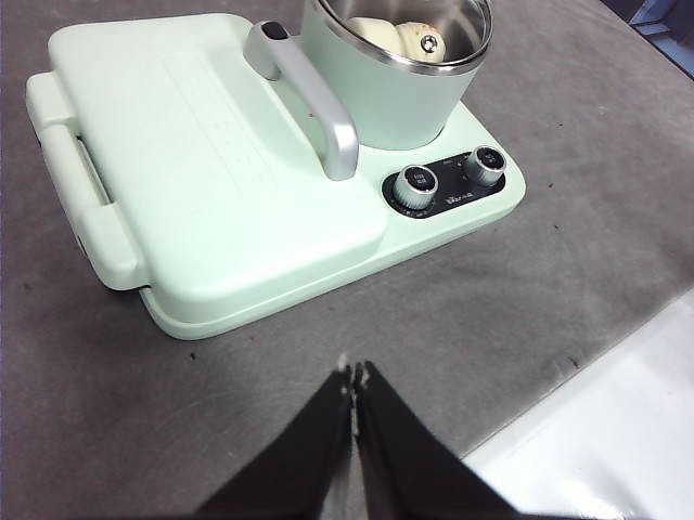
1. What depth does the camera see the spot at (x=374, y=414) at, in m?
0.093 metres
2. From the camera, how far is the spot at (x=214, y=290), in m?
0.284 metres
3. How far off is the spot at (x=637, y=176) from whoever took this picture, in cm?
62.6 centimetres
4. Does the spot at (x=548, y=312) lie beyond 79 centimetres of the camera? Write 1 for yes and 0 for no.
0
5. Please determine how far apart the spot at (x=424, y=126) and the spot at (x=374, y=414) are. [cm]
36.6 centimetres
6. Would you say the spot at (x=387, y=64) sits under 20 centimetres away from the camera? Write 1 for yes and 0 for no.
0
